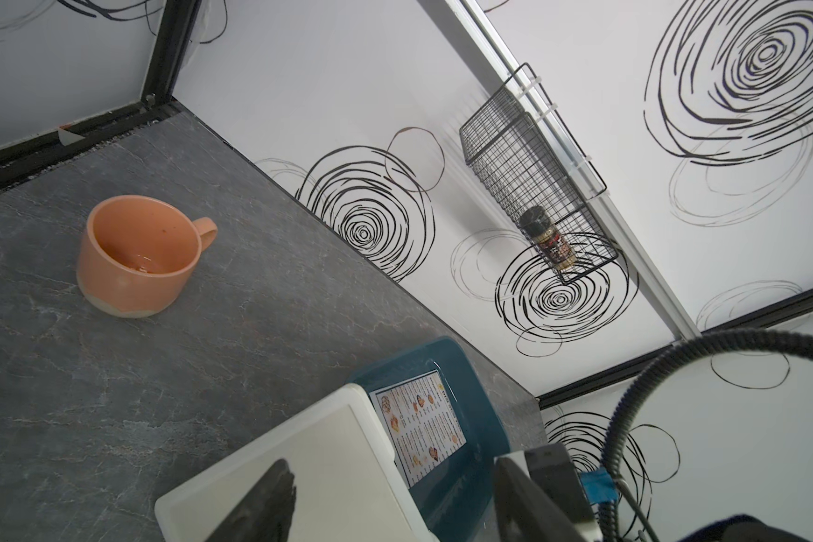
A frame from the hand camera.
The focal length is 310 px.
> By how much, and which way, is the orange mug off to the side of the gripper?
Probably 10.9 in left.
> What is the remaining forward travel for the fingers to reach the orange mug?
I'd say 10.6 in.
